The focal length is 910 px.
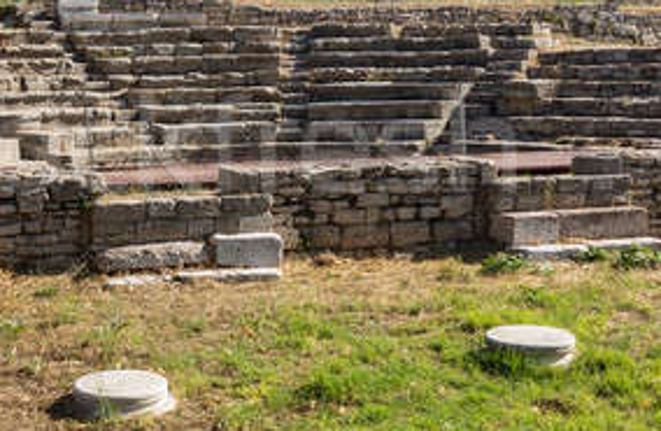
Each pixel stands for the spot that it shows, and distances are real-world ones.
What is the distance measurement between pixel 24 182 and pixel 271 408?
3461 mm

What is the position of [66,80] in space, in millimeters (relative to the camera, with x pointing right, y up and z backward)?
(-4156, 2123, -13835)

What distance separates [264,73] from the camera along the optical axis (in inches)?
583

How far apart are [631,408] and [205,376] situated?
2459mm

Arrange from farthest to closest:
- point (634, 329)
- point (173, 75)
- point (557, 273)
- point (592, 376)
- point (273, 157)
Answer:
point (173, 75)
point (273, 157)
point (557, 273)
point (634, 329)
point (592, 376)

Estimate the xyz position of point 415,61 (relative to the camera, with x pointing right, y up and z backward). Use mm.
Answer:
(1440, 2665, -15941)

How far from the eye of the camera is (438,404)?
541 centimetres

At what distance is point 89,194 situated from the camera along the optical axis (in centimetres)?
772

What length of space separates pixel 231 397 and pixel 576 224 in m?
5.22

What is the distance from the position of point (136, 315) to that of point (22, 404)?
166 cm

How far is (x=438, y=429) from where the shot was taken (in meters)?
5.05

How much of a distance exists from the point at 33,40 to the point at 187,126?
494 cm

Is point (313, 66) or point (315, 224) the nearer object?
point (315, 224)

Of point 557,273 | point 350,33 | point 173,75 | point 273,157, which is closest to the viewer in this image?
point 557,273

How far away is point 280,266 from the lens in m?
8.31

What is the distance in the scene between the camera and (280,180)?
859 cm

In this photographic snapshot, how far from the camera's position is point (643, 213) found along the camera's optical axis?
996 cm

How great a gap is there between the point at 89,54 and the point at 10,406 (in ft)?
35.8

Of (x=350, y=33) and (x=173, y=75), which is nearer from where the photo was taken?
(x=173, y=75)

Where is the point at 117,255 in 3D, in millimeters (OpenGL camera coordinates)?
(-1831, -346, -7699)

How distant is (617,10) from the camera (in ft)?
75.4

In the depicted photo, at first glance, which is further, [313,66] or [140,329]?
[313,66]

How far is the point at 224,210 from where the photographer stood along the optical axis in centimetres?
822
